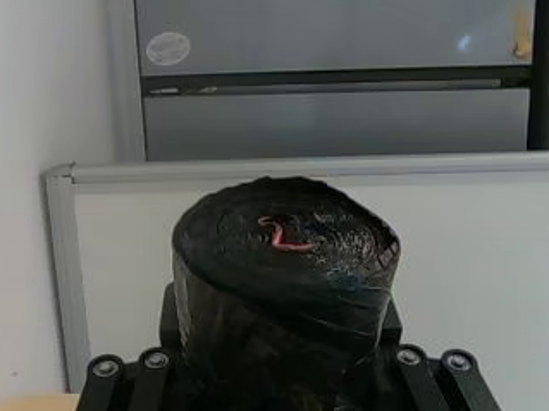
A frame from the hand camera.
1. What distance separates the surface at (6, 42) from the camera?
It's 71.3 cm away.
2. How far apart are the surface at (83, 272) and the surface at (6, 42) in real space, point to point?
Close to 27.5 cm.
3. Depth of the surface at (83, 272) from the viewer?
Estimated at 81.7 cm.
